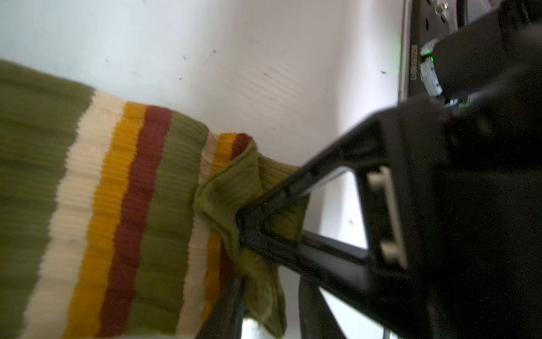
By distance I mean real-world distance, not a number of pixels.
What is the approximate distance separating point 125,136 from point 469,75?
0.906 feet

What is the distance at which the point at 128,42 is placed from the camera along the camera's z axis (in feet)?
0.31

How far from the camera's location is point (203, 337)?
0.196 feet

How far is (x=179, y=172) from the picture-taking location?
0.09 metres

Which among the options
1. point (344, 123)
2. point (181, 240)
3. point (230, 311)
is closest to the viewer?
point (230, 311)

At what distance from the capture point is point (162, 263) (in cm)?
8.7

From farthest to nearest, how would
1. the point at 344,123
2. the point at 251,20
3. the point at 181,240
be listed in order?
1. the point at 344,123
2. the point at 251,20
3. the point at 181,240

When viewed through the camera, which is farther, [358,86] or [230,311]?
[358,86]

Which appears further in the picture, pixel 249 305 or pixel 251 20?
pixel 251 20

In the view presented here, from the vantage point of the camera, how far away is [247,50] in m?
0.12

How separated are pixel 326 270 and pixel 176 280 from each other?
2.58 inches

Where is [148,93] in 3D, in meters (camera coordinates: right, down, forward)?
(-0.058, -0.033, 0.096)

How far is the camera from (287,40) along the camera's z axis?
0.14m

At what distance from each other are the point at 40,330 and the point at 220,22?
15.1cm

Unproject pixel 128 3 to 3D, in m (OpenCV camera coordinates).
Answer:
(-0.068, -0.074, 0.096)

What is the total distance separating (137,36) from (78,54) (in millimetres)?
25

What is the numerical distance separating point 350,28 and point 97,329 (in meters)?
0.24

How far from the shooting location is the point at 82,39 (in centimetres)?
8.6

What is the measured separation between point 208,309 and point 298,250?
2.10 inches

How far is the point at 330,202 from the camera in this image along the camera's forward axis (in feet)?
0.47

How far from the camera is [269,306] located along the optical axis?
94 mm

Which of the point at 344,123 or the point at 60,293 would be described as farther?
the point at 344,123

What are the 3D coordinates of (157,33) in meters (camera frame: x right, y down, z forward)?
(-0.057, -0.064, 0.101)
